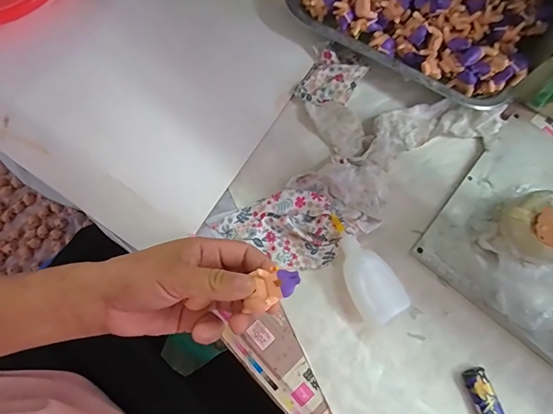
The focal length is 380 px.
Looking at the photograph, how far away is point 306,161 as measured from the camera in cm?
40.0

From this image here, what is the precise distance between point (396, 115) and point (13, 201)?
85.8cm

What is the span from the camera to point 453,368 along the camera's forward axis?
0.358m

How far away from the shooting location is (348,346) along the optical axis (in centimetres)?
35.2

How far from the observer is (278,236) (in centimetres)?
37.0

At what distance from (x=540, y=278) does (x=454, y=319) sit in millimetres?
91

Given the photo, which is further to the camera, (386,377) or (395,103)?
(395,103)

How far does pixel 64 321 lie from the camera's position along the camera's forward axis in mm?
276

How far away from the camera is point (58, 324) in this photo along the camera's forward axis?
0.279 meters

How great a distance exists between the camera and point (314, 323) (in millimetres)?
358

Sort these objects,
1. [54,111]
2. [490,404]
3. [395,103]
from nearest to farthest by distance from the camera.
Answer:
[490,404] < [54,111] < [395,103]

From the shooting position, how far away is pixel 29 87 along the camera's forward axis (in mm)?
380

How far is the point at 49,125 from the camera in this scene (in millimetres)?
383

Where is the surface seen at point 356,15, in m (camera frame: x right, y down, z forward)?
(0.082, -0.196, 0.396)

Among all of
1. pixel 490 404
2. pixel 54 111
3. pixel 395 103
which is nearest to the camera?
pixel 490 404

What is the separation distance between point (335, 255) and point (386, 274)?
0.049m

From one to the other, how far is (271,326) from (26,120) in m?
0.321

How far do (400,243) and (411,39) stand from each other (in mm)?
205

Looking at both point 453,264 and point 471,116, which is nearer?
point 453,264

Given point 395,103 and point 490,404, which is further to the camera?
point 395,103

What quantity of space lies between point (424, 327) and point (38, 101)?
44.1cm

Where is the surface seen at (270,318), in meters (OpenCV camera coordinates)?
(-0.006, 0.103, 0.352)

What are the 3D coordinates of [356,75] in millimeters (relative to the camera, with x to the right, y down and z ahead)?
(84, -139, 410)
